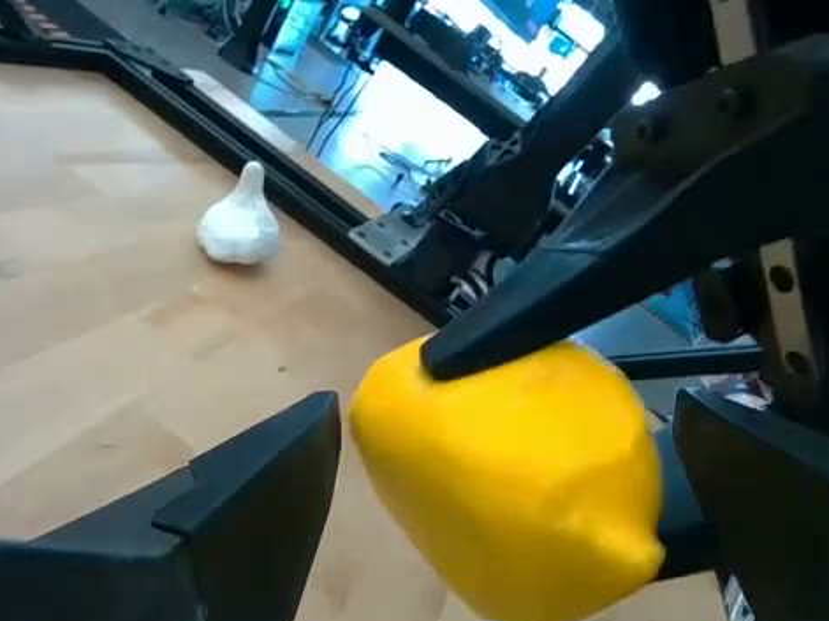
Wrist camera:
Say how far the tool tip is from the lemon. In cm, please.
About 2.4 centimetres
